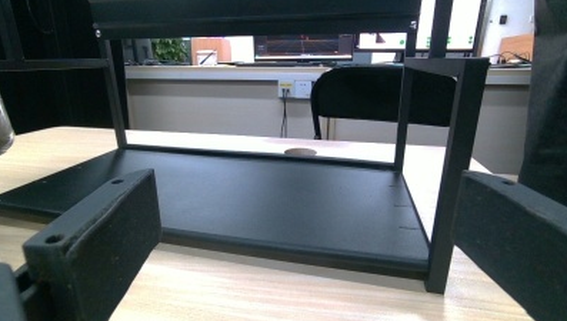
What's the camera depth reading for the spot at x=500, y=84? Approx. 1.53 m.
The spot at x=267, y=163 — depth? Approx. 0.47 m.
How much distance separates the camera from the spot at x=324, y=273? Approx. 0.24 m.
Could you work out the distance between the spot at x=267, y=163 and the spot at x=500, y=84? Approx. 1.55 m.
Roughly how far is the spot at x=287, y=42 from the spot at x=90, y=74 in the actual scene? Approx. 1.17 m.
